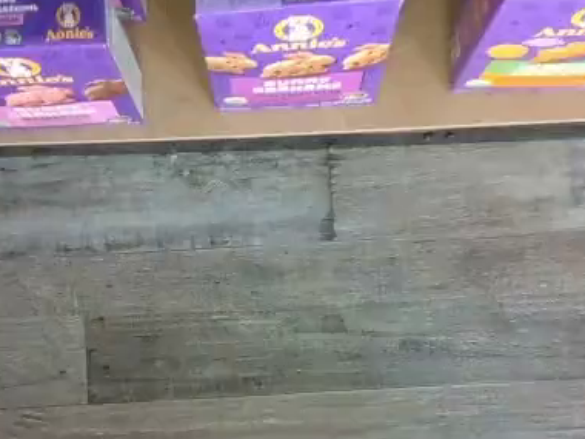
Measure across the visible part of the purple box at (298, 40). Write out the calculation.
Real size ≈ 13.7 cm
Edges: (202, 40), (391, 40)
Apparent size = 391 - 202 = 189 px
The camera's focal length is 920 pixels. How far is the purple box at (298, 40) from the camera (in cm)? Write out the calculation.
Depth = focal length · real size / apparent size = 920 · 13.7 / 189 = 66.7 cm
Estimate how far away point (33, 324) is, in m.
0.878
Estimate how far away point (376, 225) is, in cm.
87.3
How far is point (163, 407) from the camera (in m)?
0.868
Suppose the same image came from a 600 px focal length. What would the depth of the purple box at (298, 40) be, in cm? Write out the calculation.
Depth = focal length · real size / apparent size = 600 · 13.7 / 189 = 43.5 cm
